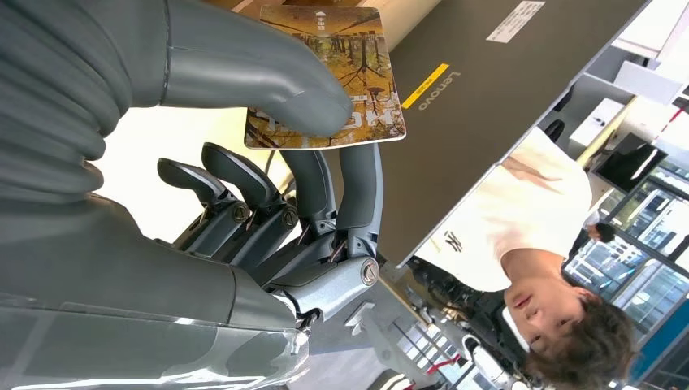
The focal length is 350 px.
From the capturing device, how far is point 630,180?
2.61 metres

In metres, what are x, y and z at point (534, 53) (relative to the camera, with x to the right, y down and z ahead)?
(0.201, -0.154, 0.365)

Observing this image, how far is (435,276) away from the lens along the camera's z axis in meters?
2.26

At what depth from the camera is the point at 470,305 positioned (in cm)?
209.4

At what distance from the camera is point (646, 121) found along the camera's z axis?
99.54 inches

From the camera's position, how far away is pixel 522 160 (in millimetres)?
877

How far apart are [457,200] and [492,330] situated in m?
1.91

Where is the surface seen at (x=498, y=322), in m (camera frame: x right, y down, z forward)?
(0.857, 0.679, 1.924)

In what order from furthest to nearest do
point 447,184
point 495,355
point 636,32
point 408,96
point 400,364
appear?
1. point 400,364
2. point 495,355
3. point 636,32
4. point 408,96
5. point 447,184

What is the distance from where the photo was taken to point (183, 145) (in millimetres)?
397

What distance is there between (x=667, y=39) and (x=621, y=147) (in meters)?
2.74

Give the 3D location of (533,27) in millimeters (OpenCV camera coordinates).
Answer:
(211, -191, 385)

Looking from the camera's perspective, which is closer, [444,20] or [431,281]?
[444,20]

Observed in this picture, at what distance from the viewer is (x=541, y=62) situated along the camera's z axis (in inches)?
13.90

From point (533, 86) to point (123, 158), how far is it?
424 millimetres

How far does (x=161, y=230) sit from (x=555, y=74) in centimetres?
48.0

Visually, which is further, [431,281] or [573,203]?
[431,281]

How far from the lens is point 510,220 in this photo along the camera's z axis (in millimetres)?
873

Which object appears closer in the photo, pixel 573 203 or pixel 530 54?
pixel 530 54

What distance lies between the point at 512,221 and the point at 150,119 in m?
0.81

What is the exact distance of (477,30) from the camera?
43.3 cm

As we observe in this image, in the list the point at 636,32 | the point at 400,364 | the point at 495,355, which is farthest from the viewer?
the point at 400,364

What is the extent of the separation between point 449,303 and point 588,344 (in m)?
1.53
